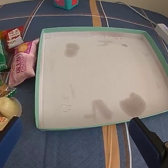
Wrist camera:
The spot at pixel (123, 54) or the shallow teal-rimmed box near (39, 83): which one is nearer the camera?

the shallow teal-rimmed box near (39, 83)

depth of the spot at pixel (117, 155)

About 189 millimeters.

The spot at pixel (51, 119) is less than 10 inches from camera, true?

Yep

